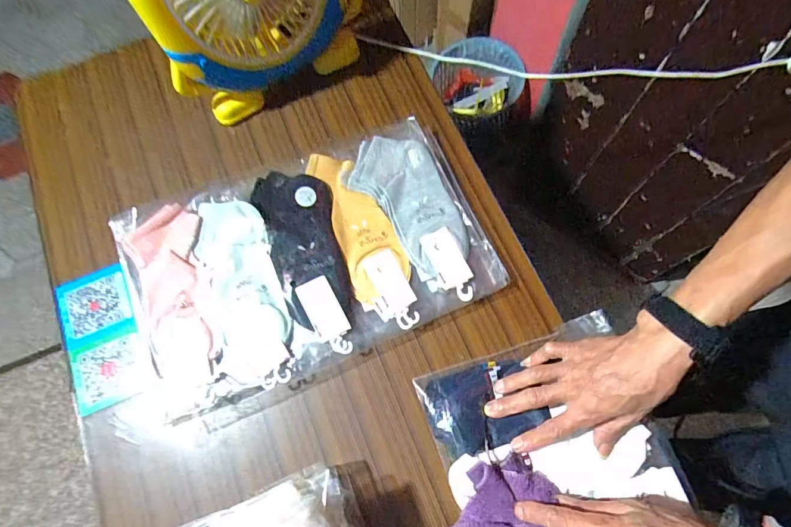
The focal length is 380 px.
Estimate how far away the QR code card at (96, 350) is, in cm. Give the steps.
Edges: (79, 277), (115, 405)
True span ≈ 16.8 cm
Apparent span = √((115 - 79)² + (405 - 277)²) = 133 px
Distance from the camera = focal length · true span / apparent span = 380 · 16.8 / 133 = 48.0 cm
